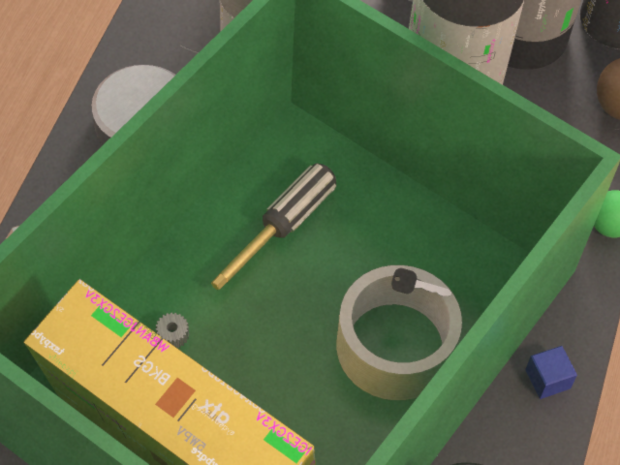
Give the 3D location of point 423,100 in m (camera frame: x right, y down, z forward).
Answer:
(0.090, -0.105, 1.078)

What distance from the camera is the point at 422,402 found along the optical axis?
881 mm

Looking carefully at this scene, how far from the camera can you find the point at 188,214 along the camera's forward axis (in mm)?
1144

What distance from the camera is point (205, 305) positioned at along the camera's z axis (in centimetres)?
110.0

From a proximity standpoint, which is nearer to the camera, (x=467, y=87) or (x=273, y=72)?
(x=467, y=87)

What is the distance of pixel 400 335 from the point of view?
3.585ft

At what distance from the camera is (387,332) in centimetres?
109.4

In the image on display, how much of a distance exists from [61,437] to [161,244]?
26.2 cm

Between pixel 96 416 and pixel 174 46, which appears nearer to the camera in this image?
pixel 96 416

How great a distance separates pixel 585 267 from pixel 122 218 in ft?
1.267

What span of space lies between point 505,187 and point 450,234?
0.245 feet

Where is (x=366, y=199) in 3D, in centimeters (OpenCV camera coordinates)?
(4.8, -2.8, 115.9)

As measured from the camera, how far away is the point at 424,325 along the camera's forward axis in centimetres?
109.8

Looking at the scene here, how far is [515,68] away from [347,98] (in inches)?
7.38

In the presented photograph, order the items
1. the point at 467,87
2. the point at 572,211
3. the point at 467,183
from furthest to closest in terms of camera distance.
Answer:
the point at 467,183 → the point at 467,87 → the point at 572,211

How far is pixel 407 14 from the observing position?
4.169ft

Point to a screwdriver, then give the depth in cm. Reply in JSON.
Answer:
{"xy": [285, 214], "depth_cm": 111.7}

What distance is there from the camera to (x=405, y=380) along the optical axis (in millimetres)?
1032
